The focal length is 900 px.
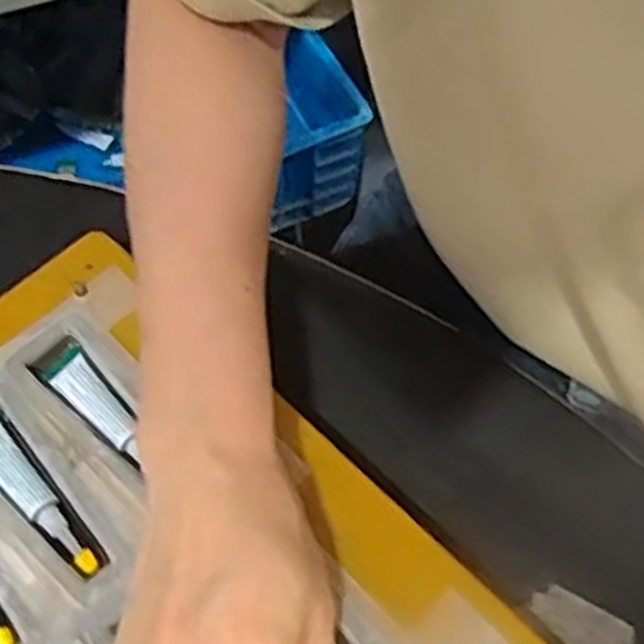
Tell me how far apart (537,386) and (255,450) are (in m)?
0.174

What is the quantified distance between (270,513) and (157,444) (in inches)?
1.81

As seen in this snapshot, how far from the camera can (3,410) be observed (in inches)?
14.73

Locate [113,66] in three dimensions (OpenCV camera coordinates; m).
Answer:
(-0.223, -0.274, 0.962)

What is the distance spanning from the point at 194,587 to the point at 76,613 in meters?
0.079

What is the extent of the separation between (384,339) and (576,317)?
0.134m

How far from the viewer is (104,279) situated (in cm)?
40.3

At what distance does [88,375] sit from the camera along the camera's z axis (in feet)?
1.267

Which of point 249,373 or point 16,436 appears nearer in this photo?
point 249,373

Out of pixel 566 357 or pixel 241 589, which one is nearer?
pixel 241 589

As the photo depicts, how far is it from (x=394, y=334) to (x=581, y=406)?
3.83 inches

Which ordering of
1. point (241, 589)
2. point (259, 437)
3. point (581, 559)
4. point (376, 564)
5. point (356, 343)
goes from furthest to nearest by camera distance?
1. point (356, 343)
2. point (581, 559)
3. point (376, 564)
4. point (259, 437)
5. point (241, 589)

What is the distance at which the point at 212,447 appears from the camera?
30.4 cm

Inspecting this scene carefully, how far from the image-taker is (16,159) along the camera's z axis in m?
0.864

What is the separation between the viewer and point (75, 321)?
394mm

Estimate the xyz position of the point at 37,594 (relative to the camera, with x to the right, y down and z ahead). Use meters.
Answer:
(-0.106, 0.102, 0.335)

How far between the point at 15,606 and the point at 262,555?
0.363 ft

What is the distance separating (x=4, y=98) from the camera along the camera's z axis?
918 millimetres

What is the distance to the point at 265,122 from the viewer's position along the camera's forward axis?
1.204ft

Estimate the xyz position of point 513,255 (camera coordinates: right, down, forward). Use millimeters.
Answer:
(74, -25, 346)

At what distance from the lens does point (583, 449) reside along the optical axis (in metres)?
0.415

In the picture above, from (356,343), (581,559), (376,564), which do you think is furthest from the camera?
(356,343)

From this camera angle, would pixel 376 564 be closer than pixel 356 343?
Yes
